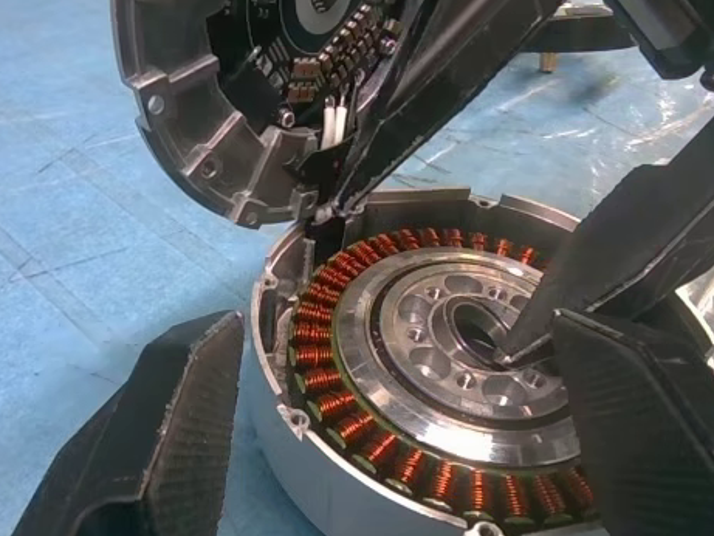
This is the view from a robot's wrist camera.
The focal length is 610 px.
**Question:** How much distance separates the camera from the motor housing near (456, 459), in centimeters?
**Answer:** The depth is 10.6 centimeters.

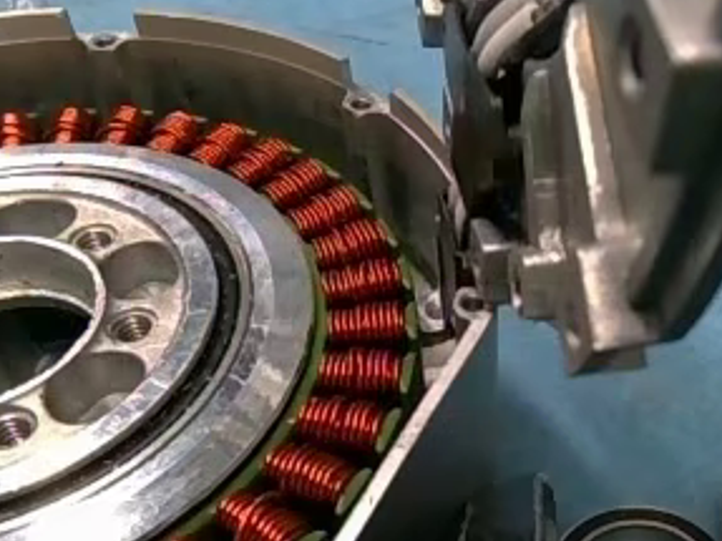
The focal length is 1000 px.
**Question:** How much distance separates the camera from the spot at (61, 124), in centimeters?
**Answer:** The depth is 12.5 centimeters.

